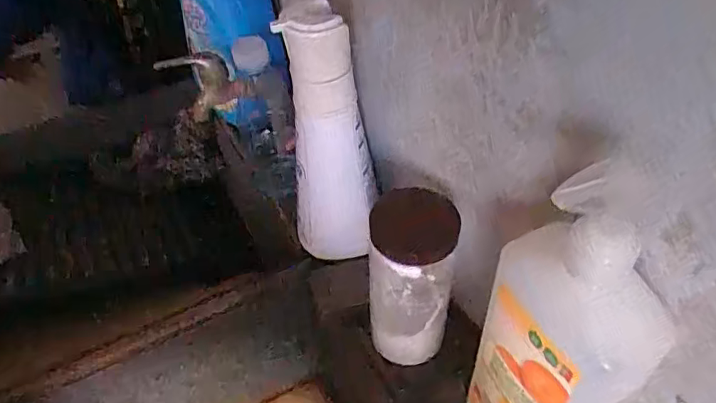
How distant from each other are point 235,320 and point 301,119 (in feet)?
0.67

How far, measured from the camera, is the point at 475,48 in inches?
13.87

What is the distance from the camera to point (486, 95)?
1.188 feet

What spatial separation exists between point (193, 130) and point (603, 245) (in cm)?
57.0

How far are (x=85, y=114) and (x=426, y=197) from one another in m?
0.54

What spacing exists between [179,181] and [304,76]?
41.8 centimetres

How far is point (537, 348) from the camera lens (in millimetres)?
289

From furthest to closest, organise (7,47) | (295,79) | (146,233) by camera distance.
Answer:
(146,233) → (7,47) → (295,79)

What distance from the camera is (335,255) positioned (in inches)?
20.66

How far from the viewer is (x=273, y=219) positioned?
0.83 m

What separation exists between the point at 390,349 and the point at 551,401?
16.9 centimetres

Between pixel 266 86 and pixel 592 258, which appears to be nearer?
pixel 592 258

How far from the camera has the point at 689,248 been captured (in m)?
0.26

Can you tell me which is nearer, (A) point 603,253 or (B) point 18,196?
(A) point 603,253

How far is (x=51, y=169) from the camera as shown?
0.74m

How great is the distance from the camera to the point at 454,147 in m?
0.40

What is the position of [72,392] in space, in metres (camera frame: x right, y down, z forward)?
(-0.250, 0.167, 0.479)

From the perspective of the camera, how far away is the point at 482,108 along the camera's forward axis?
0.37m

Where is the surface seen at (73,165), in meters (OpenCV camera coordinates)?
(-0.382, -0.048, 0.736)

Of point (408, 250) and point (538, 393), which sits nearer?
point (538, 393)

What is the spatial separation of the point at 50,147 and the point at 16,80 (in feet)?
0.30

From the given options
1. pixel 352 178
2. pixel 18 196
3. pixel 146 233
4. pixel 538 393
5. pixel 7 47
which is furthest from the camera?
pixel 146 233

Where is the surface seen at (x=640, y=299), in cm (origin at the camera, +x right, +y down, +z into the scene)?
(13.8, 4.8, 26.8)
